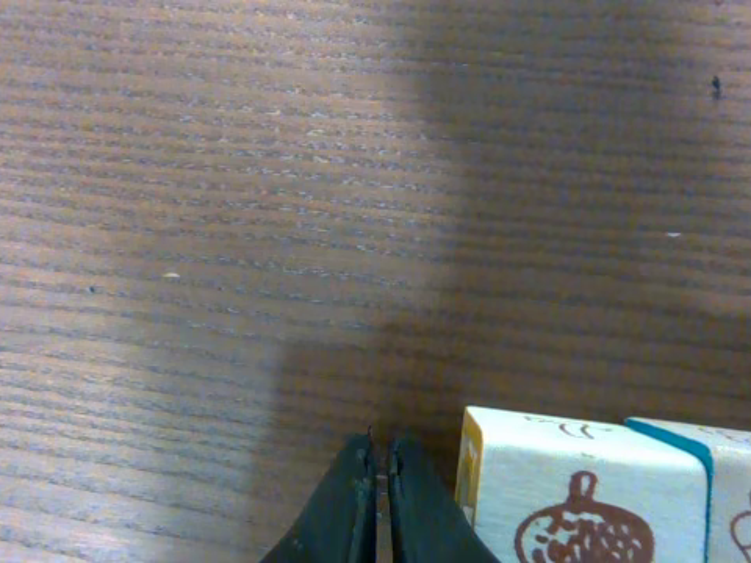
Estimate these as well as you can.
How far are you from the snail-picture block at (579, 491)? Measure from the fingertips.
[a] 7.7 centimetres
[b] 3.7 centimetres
b
